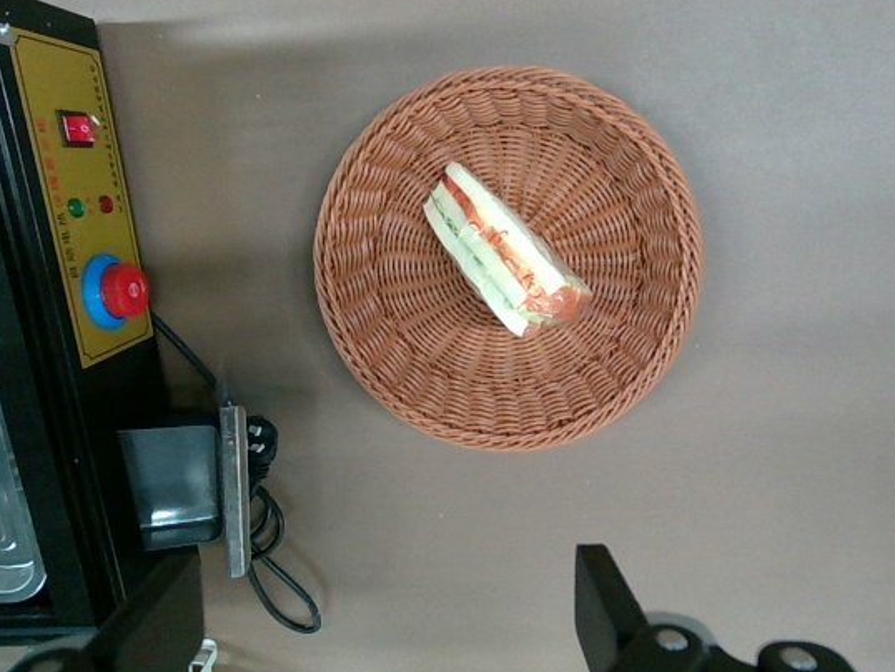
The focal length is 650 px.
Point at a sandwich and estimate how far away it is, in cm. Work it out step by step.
Position in the image: (501, 248)
Edges: (469, 282), (527, 226)
Apparent size = sqrt((527 - 469)^2 + (282 - 226)^2) = 81 px
Physical size: about 5.4 cm
Distance = focal length * physical size / apparent size = 650 * 5.4 / 81 = 43.3 cm
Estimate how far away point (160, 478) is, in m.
0.534
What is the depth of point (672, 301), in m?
0.490
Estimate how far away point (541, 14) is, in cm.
49.2
